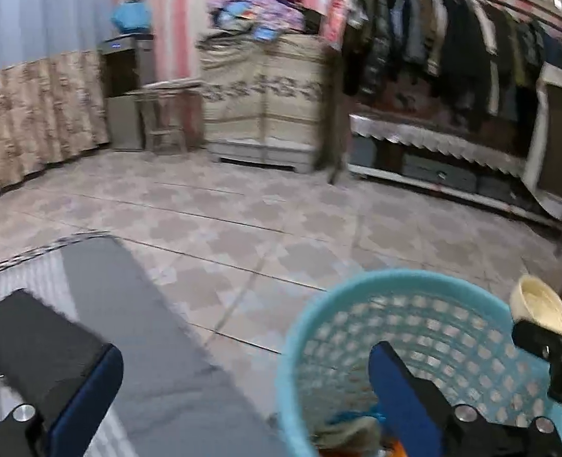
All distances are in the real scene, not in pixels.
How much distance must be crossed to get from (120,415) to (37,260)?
24.4cm

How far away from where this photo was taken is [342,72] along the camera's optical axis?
187.6cm

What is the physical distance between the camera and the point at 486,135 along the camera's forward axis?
1.657 metres

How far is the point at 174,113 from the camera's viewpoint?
7.813ft

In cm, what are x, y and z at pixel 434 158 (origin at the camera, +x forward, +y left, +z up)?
(178.4, -93.8, 44.0)

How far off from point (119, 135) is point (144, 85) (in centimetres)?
51.4

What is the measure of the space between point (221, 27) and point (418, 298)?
6.533 feet

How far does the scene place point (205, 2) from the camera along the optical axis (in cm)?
205.8

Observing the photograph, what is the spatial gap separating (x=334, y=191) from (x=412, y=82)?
2.637ft

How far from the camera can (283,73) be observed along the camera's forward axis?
5.765 feet

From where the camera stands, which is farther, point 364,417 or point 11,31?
point 11,31

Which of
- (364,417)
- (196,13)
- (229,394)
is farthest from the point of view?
(196,13)

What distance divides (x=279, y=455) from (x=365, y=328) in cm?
16.7

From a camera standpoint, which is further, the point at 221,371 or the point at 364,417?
the point at 364,417

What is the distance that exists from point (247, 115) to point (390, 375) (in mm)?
2002

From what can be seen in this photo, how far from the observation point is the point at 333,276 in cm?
111.7

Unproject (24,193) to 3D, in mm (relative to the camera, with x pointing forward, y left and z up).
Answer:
(1768, 1819, 307)

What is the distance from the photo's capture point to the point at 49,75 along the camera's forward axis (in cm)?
187.1

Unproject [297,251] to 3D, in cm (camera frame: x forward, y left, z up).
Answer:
(124.7, -6.6, -8.9)

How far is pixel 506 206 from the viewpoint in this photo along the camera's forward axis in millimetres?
1688

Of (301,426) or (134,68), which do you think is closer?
(301,426)

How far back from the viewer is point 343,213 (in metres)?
1.563

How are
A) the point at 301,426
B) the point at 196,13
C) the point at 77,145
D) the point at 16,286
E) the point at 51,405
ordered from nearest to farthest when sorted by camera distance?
1. the point at 51,405
2. the point at 301,426
3. the point at 16,286
4. the point at 196,13
5. the point at 77,145
